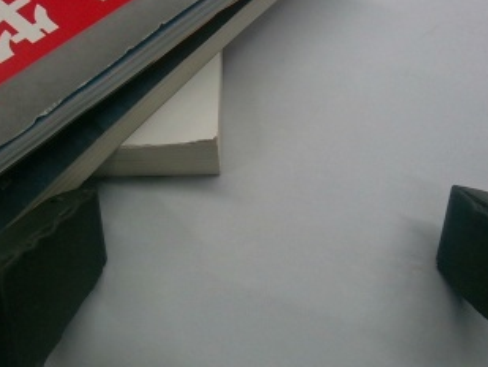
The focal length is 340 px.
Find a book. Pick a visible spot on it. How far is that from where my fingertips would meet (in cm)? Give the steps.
Where the fingertips would meet: pixel (266, 196), depth ≈ 11.2 cm
Book: pixel (171, 147), depth ≈ 9.3 cm
Forward = object depth - fingertip depth = 9.3 - 11.2 = -1.9 cm
Right of the fingertips ≈ -2.7 cm
Down from the fingertips ≈ -1.4 cm
Distance = sqrt(forward^2 + right^2 + down^2) = sqrt((-1.9)^2 + (-2.7)^2 + (-1.4)^2) = 3.6 cm
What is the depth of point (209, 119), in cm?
9.5
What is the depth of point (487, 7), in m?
0.14
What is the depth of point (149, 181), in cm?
10.8
